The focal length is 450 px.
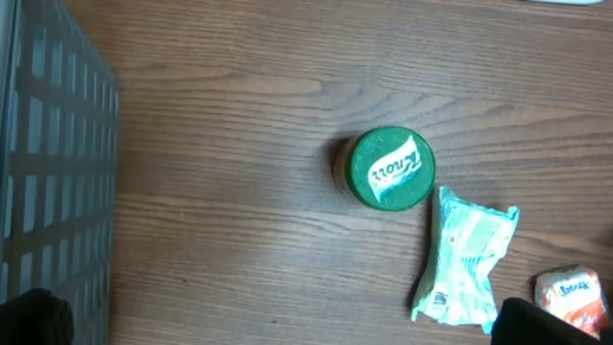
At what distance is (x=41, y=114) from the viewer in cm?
20.0

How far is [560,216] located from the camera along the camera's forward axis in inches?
17.64

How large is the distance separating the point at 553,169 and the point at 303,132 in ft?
0.799

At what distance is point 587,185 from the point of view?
451 millimetres

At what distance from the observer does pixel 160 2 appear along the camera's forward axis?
412mm

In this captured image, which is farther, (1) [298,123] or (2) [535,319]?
(1) [298,123]

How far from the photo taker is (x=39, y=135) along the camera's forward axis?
0.202 m

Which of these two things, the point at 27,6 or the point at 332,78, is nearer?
the point at 27,6

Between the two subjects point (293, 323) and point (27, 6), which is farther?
point (293, 323)

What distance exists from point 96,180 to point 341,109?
225mm

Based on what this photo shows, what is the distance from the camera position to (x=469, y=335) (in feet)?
1.442

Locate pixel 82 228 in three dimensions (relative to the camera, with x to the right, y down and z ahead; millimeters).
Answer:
(-144, 36, 282)

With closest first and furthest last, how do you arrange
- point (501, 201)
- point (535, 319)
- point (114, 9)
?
point (535, 319), point (114, 9), point (501, 201)

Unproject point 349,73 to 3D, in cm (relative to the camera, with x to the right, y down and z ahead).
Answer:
(4.0, -9.4, 42.9)

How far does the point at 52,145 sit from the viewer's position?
0.721ft

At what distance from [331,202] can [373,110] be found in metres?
0.095

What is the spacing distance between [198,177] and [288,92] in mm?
116

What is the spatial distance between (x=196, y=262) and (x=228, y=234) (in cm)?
3.9

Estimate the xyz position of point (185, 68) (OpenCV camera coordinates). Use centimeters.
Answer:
(-11.4, -9.7, 41.4)

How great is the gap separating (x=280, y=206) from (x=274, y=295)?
0.082 meters

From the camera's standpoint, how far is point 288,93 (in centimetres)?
42.3

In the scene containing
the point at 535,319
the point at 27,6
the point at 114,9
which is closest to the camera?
the point at 535,319

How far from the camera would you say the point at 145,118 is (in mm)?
410
